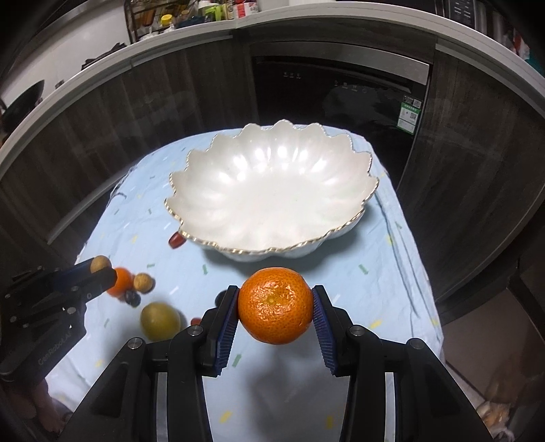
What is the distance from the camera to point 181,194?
0.266 meters

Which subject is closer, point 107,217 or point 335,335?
point 335,335

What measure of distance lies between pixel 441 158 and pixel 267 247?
1.318 ft

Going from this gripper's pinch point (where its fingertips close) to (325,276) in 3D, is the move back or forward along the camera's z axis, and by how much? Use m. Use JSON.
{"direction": "forward", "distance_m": 0.097}

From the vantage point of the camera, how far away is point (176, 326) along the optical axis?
18.1 centimetres

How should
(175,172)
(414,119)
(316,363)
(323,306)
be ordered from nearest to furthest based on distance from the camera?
(323,306) < (316,363) < (175,172) < (414,119)

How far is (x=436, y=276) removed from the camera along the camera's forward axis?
0.471 metres

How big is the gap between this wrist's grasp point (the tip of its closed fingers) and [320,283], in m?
0.106

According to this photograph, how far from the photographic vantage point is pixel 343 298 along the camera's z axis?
0.677ft

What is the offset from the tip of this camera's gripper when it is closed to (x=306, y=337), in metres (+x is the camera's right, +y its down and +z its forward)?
(0.030, 0.065, 0.058)

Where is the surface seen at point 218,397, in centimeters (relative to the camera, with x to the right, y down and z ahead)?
(-5.5, 15.8, 15.1)

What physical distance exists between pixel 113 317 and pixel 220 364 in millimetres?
254

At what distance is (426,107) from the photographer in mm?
270

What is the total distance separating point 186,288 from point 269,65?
0.682 m

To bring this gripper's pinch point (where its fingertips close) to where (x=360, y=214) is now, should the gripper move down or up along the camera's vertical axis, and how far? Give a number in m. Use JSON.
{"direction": "up", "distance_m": 0.056}

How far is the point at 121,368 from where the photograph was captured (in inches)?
1.77

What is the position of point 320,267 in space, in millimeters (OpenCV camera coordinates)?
(52, 38, 234)

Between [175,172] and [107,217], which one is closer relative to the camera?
[175,172]

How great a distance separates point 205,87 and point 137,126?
26.9 centimetres

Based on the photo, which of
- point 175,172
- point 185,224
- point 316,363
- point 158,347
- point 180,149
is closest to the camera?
point 158,347

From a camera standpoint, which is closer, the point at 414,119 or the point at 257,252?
the point at 257,252

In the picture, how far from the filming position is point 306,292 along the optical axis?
10.0 cm

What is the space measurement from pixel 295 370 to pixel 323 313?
12.5 cm

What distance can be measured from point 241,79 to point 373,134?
21.19 inches

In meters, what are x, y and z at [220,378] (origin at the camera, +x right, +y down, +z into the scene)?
(-0.054, 0.143, 0.164)

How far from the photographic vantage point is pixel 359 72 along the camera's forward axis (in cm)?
33.4

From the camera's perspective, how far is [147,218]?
31.2 cm
